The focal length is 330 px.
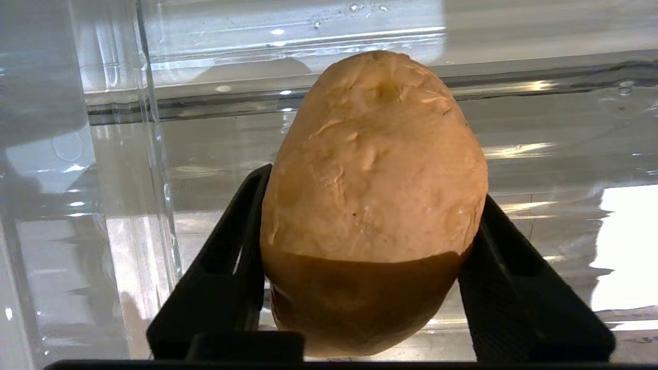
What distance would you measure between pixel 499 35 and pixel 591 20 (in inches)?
1.49

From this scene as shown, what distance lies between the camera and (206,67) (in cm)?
15.6

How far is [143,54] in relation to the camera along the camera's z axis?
152 mm

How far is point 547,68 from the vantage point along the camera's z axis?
0.157m

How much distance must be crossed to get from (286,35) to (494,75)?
10.0 centimetres

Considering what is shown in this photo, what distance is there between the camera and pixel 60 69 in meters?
0.153

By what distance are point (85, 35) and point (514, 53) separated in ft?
0.629

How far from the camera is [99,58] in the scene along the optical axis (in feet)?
0.500

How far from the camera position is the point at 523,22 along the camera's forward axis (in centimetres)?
14.3

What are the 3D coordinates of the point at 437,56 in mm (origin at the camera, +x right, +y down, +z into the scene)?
(49, -60, 153)

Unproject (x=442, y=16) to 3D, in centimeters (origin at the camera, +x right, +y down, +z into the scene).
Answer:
(4.8, -7.2, 14.1)

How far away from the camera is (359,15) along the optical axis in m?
0.141

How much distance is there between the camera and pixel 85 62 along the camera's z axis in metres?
0.153

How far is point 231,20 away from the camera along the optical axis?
142 millimetres

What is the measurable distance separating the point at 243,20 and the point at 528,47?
0.127 meters

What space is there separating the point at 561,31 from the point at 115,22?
194 millimetres

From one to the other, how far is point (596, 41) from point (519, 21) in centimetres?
3.9

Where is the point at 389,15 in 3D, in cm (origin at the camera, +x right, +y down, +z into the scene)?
(2.5, -7.2, 14.1)
